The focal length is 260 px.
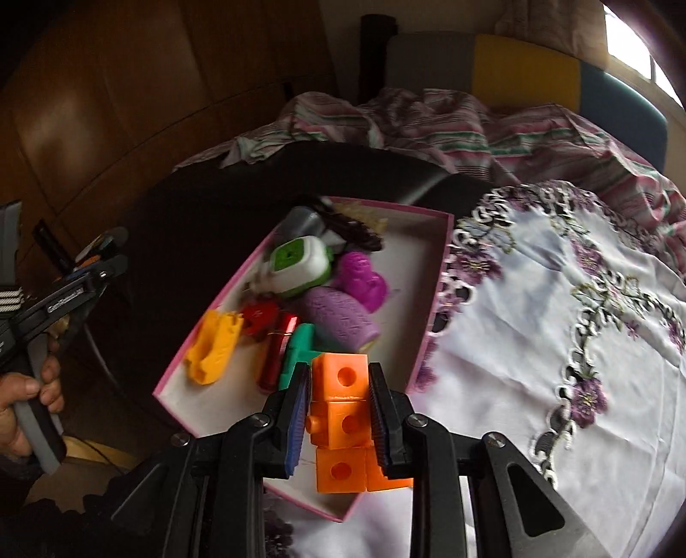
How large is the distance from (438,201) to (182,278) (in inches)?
14.87

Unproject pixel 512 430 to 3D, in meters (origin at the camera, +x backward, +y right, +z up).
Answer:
(-0.152, 0.136, -0.101)

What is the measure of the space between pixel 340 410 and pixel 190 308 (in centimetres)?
25.9

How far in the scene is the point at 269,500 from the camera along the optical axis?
0.485ft

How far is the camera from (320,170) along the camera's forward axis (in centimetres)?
45.3

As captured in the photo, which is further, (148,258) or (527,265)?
(148,258)

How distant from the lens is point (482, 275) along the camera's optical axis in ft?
0.80

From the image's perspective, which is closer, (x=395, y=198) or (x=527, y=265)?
(x=527, y=265)

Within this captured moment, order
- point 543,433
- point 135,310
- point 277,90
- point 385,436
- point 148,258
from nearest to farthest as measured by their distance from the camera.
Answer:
point 385,436 → point 543,433 → point 135,310 → point 148,258 → point 277,90

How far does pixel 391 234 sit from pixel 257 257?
0.502 ft

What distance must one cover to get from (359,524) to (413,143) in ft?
2.21

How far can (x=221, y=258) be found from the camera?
332 mm

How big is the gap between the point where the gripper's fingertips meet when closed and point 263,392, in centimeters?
10.2

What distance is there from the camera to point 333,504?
13.9 cm

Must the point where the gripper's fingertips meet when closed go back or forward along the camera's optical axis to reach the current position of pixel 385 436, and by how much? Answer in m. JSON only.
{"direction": "back", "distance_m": 0.056}

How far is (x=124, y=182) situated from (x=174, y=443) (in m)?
1.06

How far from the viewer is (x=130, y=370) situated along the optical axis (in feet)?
0.80

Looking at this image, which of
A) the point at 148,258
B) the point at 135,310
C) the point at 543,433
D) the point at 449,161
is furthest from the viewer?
the point at 449,161

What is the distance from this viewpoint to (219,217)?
1.343 feet

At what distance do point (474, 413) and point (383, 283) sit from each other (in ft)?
0.46

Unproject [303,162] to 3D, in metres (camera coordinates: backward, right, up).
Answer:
(-0.494, -0.069, 0.288)

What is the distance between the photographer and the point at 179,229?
1.387ft

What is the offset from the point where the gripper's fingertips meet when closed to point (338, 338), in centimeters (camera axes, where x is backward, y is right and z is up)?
(-6.5, 0.0, 0.8)

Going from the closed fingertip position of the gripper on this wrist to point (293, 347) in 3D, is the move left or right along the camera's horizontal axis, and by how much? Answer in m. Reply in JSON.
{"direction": "left", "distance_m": 0.034}

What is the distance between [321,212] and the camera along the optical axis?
278mm

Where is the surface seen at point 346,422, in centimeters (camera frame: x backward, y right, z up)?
(-9.9, 0.4, -5.0)

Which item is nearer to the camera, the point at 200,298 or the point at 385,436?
the point at 385,436
